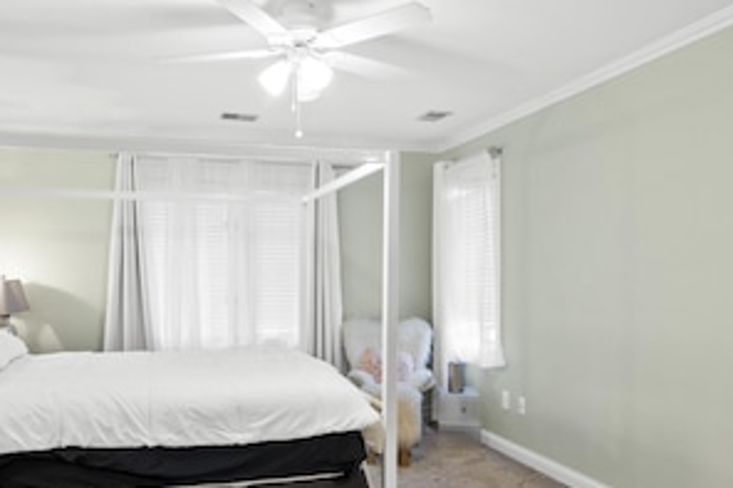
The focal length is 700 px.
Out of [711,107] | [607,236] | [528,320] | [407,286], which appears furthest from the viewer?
[407,286]

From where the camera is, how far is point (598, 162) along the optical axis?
4135 millimetres

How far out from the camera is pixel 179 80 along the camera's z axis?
407cm

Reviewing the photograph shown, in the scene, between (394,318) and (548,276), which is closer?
(394,318)

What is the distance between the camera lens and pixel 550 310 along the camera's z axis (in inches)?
179

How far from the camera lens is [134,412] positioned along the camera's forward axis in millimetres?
2703

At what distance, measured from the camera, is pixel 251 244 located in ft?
18.4

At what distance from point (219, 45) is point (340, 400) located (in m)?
1.85

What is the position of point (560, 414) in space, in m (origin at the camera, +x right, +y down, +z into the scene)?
(1.19, 1.07, 4.40)

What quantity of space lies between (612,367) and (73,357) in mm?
3073

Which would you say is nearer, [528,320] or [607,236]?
[607,236]

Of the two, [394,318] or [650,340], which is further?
[650,340]

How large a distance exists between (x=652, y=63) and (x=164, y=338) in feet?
12.5

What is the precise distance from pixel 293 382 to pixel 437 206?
3.12 metres

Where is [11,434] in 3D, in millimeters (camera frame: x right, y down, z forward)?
(-1371, 735, 2532)

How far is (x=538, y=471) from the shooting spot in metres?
4.54

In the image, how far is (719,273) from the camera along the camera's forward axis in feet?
10.9

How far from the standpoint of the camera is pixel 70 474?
2645 mm

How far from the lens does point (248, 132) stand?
543cm

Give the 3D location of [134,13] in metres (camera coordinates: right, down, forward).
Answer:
(-1.03, -1.01, 3.05)

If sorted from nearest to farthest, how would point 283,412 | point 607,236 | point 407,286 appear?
point 283,412 < point 607,236 < point 407,286

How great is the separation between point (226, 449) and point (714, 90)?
8.91 ft

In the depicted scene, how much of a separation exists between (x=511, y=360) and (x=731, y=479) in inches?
75.7
